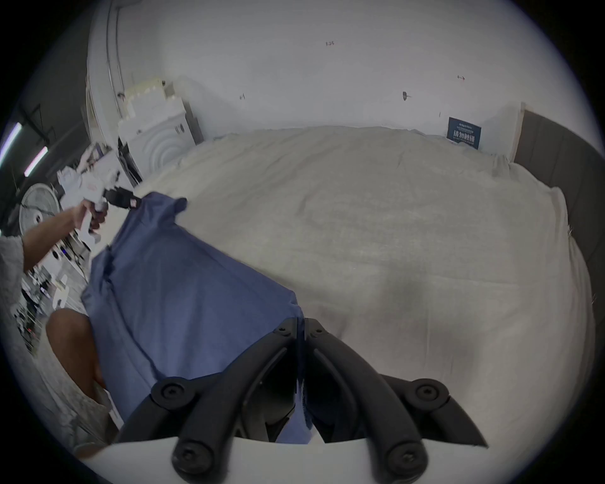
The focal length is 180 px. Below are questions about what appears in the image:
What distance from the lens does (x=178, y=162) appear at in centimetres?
81.5

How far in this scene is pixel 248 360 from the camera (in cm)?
6.1

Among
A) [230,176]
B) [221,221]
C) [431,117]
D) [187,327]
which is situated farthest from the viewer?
[431,117]

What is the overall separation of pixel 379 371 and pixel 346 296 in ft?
0.273

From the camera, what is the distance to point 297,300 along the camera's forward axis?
0.605 ft

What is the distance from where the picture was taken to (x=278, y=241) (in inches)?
9.69

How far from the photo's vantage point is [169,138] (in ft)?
3.288

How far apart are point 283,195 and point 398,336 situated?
284 mm

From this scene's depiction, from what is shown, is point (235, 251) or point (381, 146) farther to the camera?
point (381, 146)

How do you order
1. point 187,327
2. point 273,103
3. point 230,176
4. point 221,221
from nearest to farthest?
point 187,327, point 221,221, point 230,176, point 273,103

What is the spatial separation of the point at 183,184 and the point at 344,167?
0.522m

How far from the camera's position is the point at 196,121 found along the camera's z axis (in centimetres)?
119.3

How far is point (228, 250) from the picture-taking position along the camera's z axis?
25.2cm

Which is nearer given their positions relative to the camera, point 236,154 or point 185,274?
point 185,274

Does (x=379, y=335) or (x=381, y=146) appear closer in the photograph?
(x=379, y=335)

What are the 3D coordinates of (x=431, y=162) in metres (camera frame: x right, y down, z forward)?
(0.321, -0.197, 0.343)

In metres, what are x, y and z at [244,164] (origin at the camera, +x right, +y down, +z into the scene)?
(-0.176, -0.236, 0.494)

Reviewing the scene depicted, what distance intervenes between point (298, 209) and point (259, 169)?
0.745 feet

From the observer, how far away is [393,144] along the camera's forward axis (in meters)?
0.457

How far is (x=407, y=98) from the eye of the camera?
21.43 inches

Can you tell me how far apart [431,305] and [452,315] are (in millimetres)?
28

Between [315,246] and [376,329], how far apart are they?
0.124 metres

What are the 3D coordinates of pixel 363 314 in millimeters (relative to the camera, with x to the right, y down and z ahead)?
(60, 71, 161)
